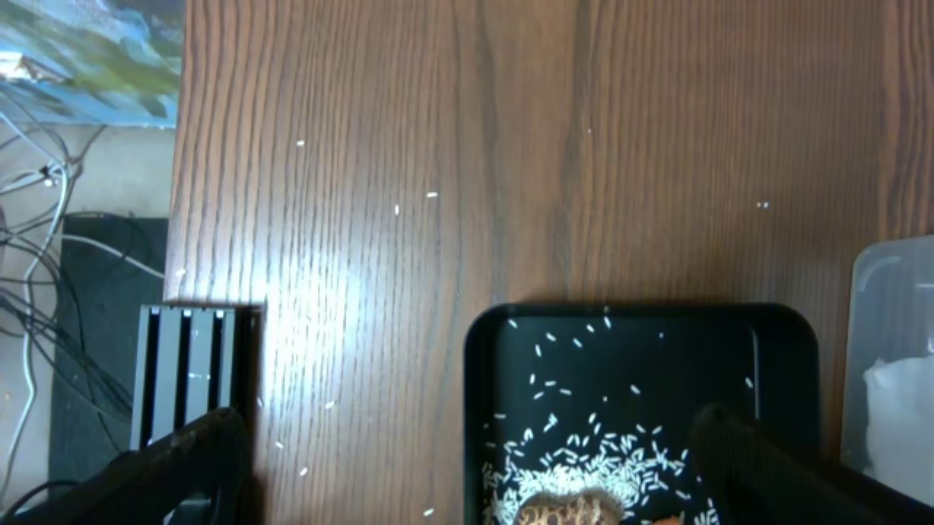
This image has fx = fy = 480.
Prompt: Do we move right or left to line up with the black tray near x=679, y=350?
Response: right

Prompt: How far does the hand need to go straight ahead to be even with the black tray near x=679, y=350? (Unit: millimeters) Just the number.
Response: 164

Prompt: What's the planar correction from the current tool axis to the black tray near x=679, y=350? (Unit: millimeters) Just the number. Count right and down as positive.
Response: [127, 101]

